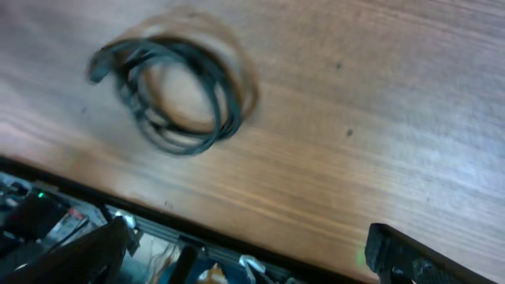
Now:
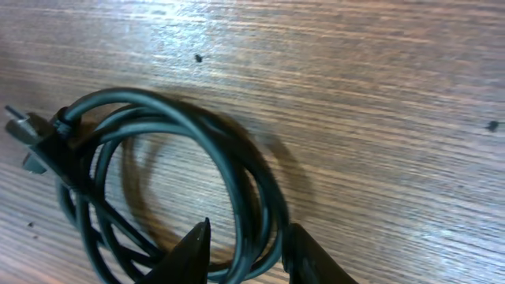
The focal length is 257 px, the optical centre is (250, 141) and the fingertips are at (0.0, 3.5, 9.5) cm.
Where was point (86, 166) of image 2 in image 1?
[129, 77]
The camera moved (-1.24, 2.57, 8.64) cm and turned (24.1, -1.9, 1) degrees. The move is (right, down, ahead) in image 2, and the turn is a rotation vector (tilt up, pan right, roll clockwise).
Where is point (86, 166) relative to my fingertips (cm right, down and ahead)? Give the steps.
Match in image 1: (129, 77)
Lens distortion: small
Without the rotation = (129, 77) rotated by (-24.1, 1.9, -1) degrees = (141, 189)
Parallax in x = 141 − 86 = 55 px
Pixels from centre = 141 − 250 = -109 px
Depth = (focal length × move right − pixels from centre × move ahead) / parallax = (257 × (-1.24) − (-109) × 8.64) / 55 = (-318.68 − (-941.76)) / 55 = 623.08 / 55 = 11.3 cm
Right of the camera = (x − centre x) × depth / focal length = (86 − 250) × 11.3 / 257 = -7.2 cm
Down from the camera = (y − centre y) × depth / focal length = (166 − 141) × 11.3 / 257 = 1.1 cm
Offset = (right, down, depth) − fingertips = (-7.2, 1.1, 11.3) − (0.0, 3.5, 9.5) = (-7.2, -2.4, 1.8) cm
Is that point where the fingertips would close? no
